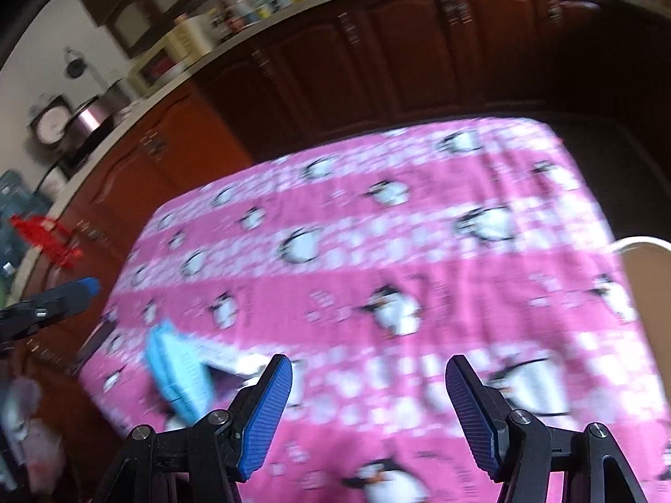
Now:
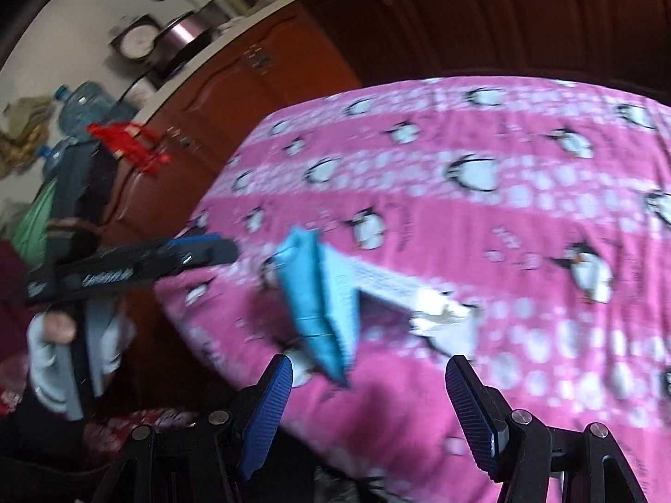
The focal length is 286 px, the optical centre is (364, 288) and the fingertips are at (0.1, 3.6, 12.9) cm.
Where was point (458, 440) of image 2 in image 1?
[278, 464]
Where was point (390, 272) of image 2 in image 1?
[228, 346]
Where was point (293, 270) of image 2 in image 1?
[152, 353]
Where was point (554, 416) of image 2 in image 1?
[367, 440]
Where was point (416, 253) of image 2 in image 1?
[257, 325]
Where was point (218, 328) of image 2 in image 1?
[128, 406]
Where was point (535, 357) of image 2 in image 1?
[348, 394]
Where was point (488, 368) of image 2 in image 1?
[311, 409]
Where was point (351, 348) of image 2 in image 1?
[202, 406]
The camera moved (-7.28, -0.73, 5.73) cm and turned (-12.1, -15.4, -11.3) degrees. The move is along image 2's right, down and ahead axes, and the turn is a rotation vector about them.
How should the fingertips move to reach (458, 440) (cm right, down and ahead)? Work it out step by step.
Same point in image 1: (278, 464)
Lens distortion: too large to triangulate
Estimated depth ≈ 12.1 cm
Right of the camera ≈ 4.6 cm
Down from the camera ≈ 7.5 cm
Offset = (right, down, depth) - fingertips = (4.6, 7.5, 12.1) - (0.1, 3.6, 12.9) = (4.5, 3.9, -0.8) cm
Is that point where the fingertips would close? no
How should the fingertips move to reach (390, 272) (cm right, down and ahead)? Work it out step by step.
Same point in image 1: (228, 346)
Lens distortion: too large to triangulate
Estimated depth ≈ 17.6 cm
Right of the camera = (x - centre x) * depth / focal length = (390 - 364) * 17.6 / 286 = 1.6 cm
Down from the camera = (y - centre y) * depth / focal length = (272 - 288) * 17.6 / 286 = -1.0 cm
Offset = (right, down, depth) - fingertips = (1.6, -1.0, 17.6) - (0.1, 3.6, 12.9) = (1.5, -4.6, 4.7) cm
Is that point where the fingertips would close? no
